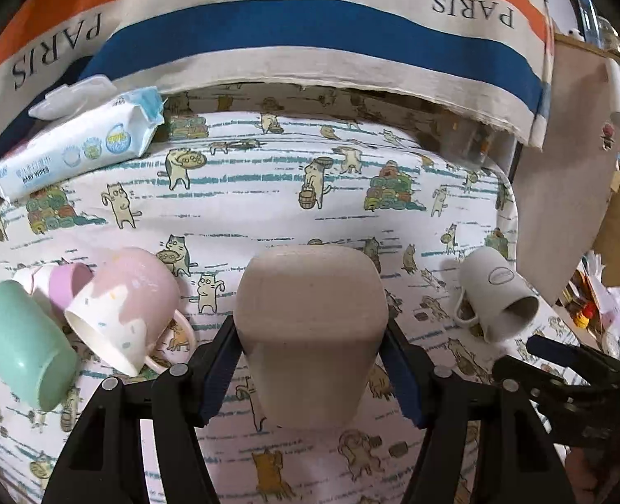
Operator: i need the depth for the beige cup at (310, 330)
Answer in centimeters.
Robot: 8.5 centimeters.
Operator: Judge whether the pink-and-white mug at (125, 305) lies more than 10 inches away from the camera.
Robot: No.
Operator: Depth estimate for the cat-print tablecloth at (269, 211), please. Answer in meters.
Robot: 0.248 meters.
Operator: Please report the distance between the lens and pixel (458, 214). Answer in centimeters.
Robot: 35.4 centimeters.
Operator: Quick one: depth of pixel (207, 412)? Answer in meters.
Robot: 0.063 meters.
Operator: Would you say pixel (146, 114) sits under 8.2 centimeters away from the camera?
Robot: No.
